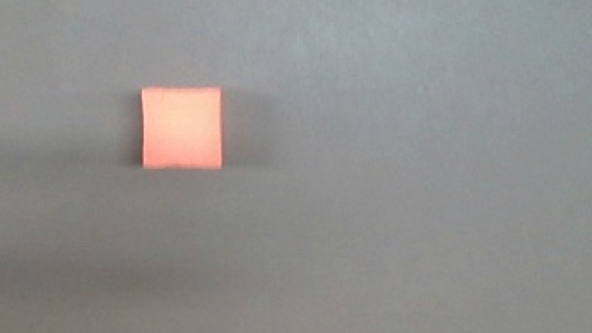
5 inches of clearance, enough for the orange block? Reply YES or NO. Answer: YES.
